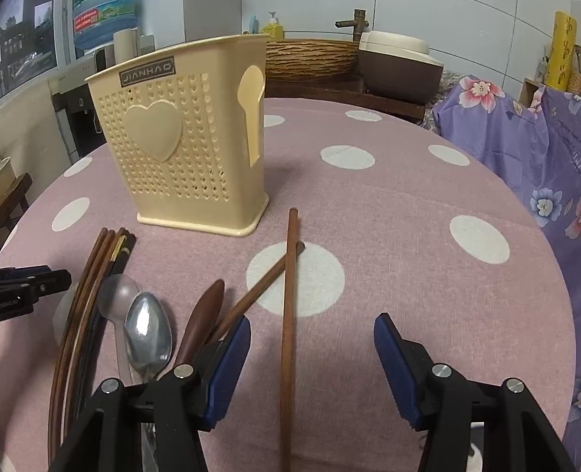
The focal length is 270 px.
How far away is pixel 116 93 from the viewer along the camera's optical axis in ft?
0.479

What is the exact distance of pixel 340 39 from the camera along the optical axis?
2.869 feet

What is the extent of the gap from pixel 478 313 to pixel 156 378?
8.91 inches

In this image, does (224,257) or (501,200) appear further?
(501,200)

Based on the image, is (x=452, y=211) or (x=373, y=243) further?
(x=452, y=211)

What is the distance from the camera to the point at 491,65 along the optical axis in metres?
0.692

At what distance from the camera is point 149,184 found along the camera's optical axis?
21.0 cm

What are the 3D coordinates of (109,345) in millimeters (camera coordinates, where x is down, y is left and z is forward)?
(74, 130, 146)

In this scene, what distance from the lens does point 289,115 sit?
1.501 ft

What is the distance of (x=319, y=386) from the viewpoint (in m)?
0.131

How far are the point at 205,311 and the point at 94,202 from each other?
266 millimetres

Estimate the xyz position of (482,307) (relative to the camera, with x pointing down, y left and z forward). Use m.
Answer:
(0.053, -0.144, 0.158)

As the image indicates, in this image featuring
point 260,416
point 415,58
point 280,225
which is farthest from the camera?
point 415,58

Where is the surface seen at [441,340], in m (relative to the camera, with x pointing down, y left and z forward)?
(0.068, -0.098, 0.144)

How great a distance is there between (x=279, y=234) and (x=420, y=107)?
606 millimetres

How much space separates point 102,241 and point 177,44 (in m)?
0.886

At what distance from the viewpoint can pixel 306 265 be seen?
0.197 metres

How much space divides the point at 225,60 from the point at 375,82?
61.3 cm

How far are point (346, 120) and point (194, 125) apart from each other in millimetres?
347

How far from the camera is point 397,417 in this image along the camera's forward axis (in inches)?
4.40

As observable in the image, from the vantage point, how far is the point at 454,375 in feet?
0.207

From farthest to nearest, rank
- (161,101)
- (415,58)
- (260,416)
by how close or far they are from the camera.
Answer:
(415,58), (161,101), (260,416)
